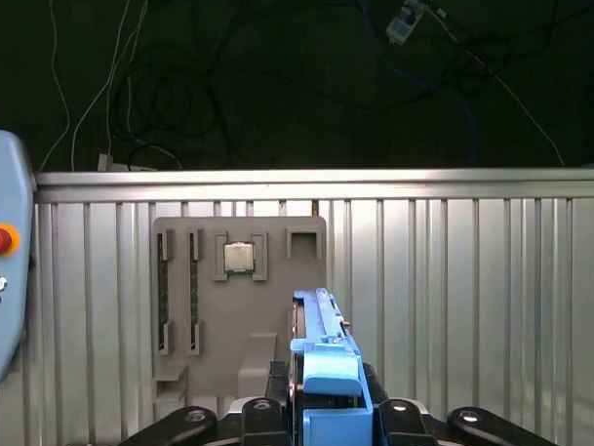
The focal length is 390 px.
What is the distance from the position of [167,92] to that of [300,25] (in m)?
0.506

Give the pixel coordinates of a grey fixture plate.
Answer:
[199, 313]

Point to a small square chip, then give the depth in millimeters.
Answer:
(240, 258), 452 millimeters

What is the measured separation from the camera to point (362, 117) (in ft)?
4.325

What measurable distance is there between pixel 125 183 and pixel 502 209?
46.8 centimetres

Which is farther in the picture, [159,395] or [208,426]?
[159,395]

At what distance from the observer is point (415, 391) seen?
0.474 metres

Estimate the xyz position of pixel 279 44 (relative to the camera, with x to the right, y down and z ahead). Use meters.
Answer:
(-0.059, -0.605, 1.313)

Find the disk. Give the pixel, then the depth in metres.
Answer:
[323, 346], 0.136 metres

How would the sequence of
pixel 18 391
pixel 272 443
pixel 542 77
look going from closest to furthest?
pixel 272 443
pixel 18 391
pixel 542 77

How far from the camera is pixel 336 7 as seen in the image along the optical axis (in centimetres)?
130.7

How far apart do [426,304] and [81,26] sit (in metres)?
1.463

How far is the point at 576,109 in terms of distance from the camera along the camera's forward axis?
4.325ft

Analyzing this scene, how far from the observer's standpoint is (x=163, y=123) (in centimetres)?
132.2

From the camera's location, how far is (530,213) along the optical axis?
478 mm

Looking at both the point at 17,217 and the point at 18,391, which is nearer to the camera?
the point at 17,217

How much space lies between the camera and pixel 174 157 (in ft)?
4.334

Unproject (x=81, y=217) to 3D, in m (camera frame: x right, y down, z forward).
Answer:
(-0.264, -0.007, 0.472)

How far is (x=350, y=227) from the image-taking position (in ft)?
1.560

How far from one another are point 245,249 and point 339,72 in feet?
3.408
